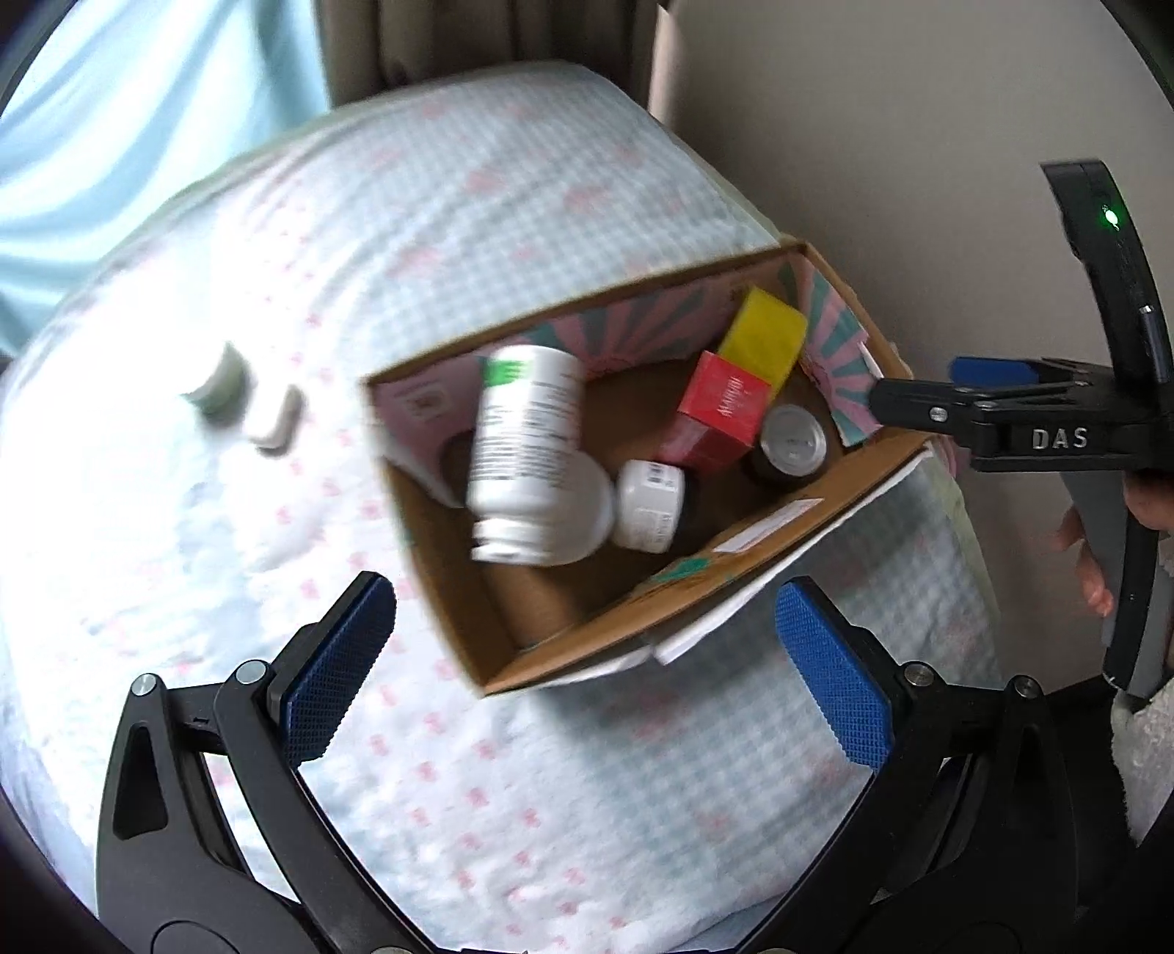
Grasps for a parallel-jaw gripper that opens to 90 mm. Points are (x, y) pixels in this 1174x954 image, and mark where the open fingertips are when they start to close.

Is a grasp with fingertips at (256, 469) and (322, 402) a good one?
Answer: No

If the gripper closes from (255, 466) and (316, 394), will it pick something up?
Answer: No

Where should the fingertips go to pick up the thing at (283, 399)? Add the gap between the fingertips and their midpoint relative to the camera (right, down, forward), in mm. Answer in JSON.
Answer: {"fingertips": [[244, 448], [305, 380]], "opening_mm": 78, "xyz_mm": [-256, -29, 302]}

